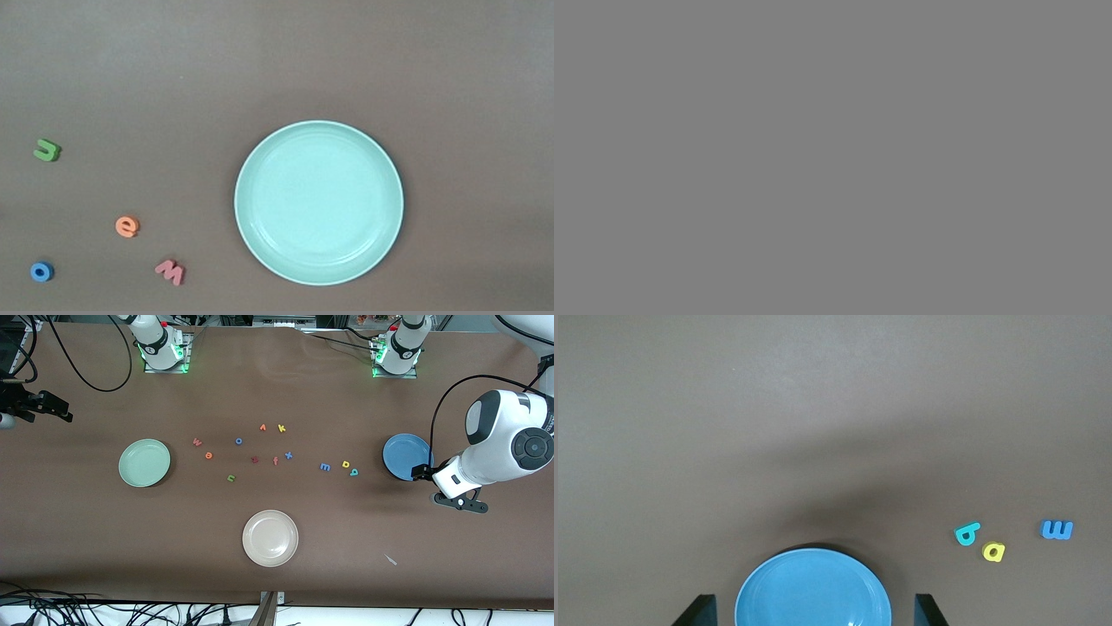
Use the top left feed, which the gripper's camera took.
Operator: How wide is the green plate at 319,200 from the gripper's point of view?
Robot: 20.0 cm
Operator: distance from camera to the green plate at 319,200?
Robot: 58.0 cm
